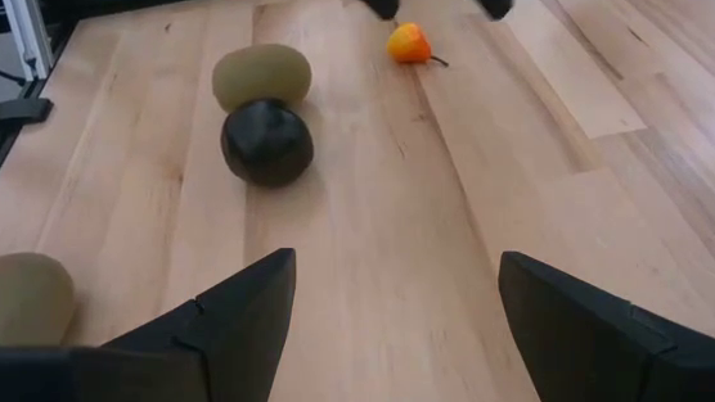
Depth difference? the spot at pixel (58, 150) vs. the spot at pixel (318, 263).
Options: 0.167 meters | 0.090 meters
0.090 meters
Depth difference? the spot at pixel (111, 316) vs. the spot at pixel (509, 362).
Options: 0.024 meters | 0.069 meters | 0.041 meters | 0.117 meters
0.041 meters
Depth difference? the spot at pixel (157, 147) vs. the spot at pixel (417, 305).
Options: 0.101 meters | 0.047 meters
0.101 meters
